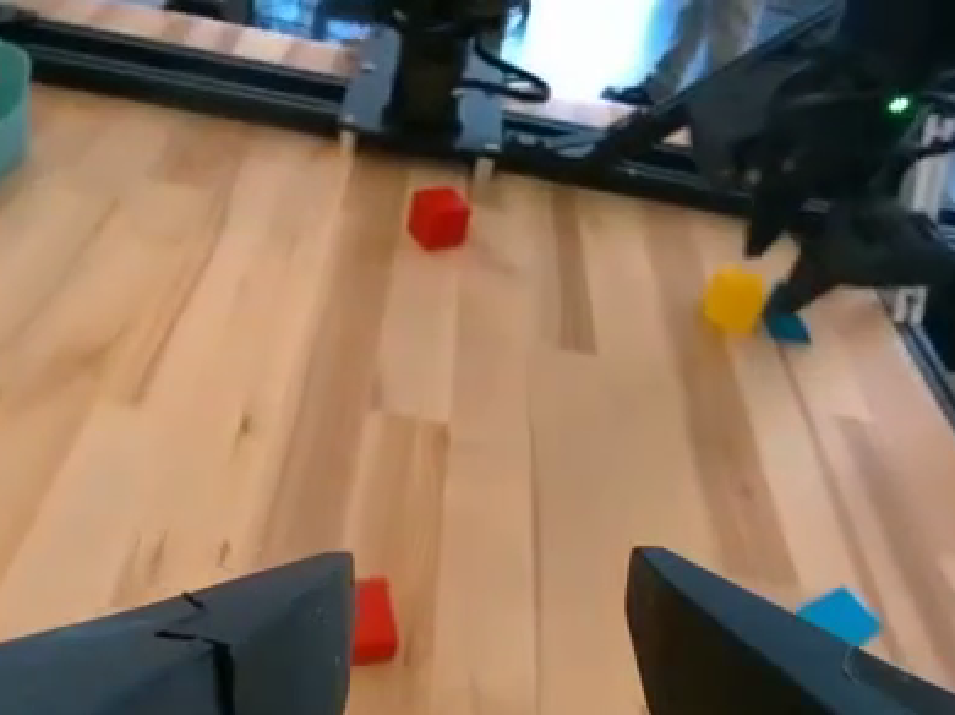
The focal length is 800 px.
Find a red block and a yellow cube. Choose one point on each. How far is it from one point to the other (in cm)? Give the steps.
Red block: at (439, 209), depth ≈ 52.3 cm
Yellow cube: at (738, 290), depth ≈ 51.7 cm
Difference in the image plane ≈ 20.2 cm
Depth difference = 52.3 - 51.7 = 0.6 cm
Total distance = √(difference in the image plane² + depth difference²) = √(20.2² + 0.6²) = 20.2 cm
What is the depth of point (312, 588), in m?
0.089
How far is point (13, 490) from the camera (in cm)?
34.6
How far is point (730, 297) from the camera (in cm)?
51.9
